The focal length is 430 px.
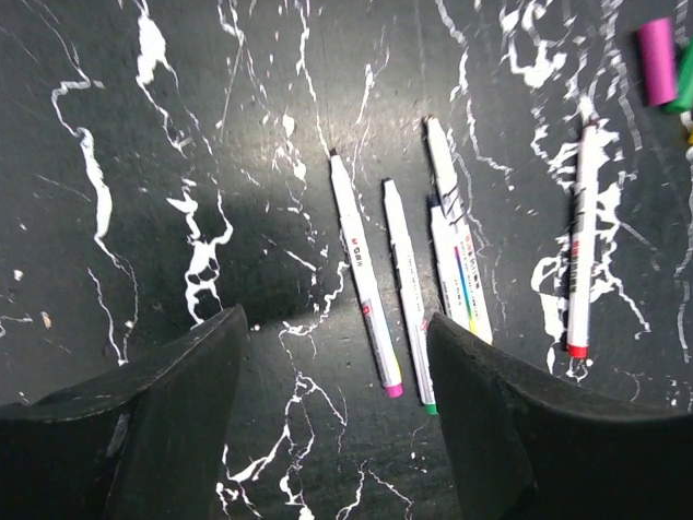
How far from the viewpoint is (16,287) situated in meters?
0.193

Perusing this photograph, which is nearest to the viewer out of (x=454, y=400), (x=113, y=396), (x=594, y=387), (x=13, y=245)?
(x=113, y=396)

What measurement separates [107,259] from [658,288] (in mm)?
307

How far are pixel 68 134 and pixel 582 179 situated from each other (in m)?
0.254

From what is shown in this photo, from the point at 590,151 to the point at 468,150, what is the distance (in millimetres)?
68

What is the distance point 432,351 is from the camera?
134 mm

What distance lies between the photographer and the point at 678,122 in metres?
0.244

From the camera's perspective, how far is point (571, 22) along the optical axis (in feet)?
0.730

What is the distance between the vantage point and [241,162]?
0.666 feet

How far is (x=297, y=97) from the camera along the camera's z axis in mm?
203

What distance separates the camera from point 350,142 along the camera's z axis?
0.693ft

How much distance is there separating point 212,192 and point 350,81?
0.279 feet

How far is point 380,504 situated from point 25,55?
0.940ft

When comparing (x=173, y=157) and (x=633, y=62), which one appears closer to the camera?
(x=173, y=157)

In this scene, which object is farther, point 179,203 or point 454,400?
point 179,203

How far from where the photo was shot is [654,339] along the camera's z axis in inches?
10.44

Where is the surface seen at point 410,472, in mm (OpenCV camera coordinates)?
(37, 123, 248)

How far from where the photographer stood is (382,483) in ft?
0.806

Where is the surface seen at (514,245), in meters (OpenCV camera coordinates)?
(0.092, -0.008, 0.237)

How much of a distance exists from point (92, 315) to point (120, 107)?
0.320 ft

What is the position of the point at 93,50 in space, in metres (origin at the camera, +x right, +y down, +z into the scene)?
(-0.111, -0.091, 0.184)

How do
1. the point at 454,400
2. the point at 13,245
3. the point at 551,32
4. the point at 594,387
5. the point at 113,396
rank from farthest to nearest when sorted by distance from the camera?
the point at 594,387, the point at 551,32, the point at 13,245, the point at 454,400, the point at 113,396

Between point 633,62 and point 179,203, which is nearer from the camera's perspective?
point 179,203
